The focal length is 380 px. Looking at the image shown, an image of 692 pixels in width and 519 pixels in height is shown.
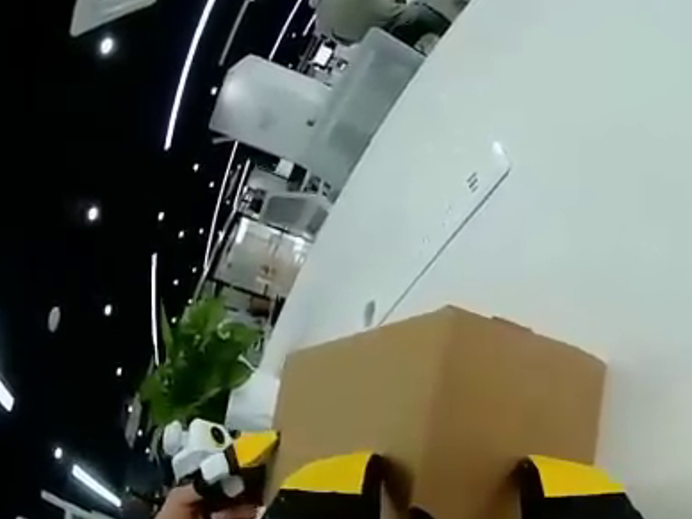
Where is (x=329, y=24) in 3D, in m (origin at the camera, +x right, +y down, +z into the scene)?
(-0.209, -1.624, 2.249)

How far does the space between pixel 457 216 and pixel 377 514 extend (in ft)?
0.963

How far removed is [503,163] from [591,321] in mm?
178

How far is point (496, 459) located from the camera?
0.098 m

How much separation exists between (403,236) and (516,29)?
0.306 metres

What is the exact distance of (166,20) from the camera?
11.000 ft

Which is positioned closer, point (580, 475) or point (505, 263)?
point (580, 475)

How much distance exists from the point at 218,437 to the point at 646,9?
58.9cm

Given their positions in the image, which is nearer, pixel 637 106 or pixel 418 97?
pixel 637 106

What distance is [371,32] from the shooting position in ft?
2.624

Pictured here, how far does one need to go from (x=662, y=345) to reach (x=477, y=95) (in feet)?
1.241

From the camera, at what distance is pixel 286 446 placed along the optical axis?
0.861ft

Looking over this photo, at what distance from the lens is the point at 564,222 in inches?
7.92

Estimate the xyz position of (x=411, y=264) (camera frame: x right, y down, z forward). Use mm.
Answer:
(70, 6, 403)

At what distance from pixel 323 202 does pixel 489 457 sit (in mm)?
2647

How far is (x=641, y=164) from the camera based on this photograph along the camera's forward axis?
154mm

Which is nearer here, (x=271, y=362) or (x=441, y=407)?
(x=441, y=407)

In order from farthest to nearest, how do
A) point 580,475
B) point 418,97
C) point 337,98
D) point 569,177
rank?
point 337,98 > point 418,97 > point 569,177 > point 580,475

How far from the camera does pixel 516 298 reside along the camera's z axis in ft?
0.726

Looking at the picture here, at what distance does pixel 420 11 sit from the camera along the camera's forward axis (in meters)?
2.183

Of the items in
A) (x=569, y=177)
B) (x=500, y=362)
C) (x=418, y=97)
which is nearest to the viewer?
(x=500, y=362)

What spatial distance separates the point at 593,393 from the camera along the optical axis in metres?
0.131

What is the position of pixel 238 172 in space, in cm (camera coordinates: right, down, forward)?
(-183.3, -144.0, 597.2)
